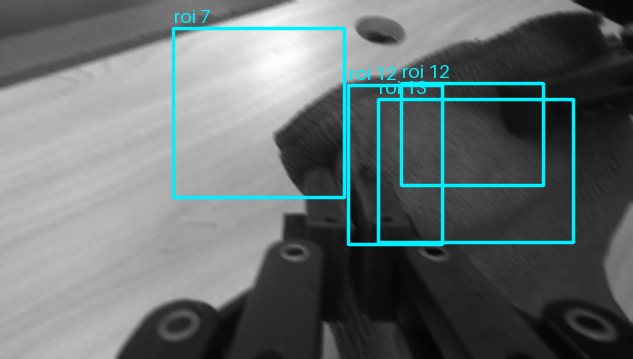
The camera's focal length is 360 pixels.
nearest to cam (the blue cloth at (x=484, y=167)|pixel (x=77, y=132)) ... the blue cloth at (x=484, y=167)
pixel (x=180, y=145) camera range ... 24.4 centimeters
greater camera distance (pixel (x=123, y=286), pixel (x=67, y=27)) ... pixel (x=67, y=27)
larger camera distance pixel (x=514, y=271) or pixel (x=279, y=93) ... pixel (x=279, y=93)
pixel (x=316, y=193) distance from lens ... 9.1 centimeters
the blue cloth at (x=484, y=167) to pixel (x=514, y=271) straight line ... 4.3 centimeters
